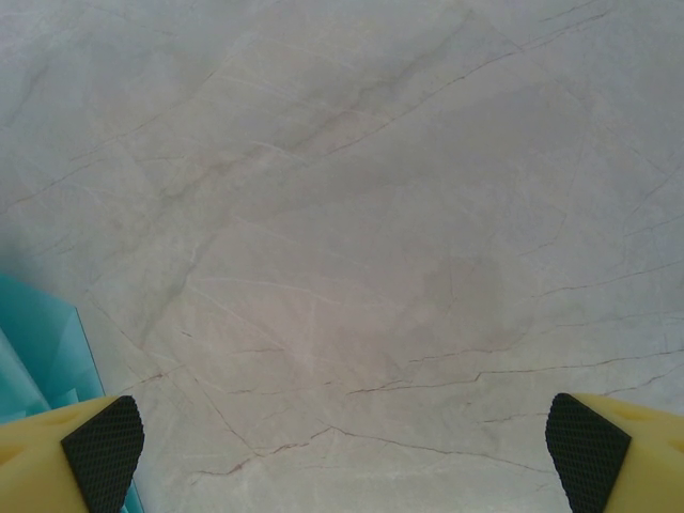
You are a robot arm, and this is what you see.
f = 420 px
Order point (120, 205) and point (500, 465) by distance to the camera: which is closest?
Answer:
point (500, 465)
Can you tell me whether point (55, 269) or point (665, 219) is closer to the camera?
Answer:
point (665, 219)
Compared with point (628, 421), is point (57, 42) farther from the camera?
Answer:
Yes.
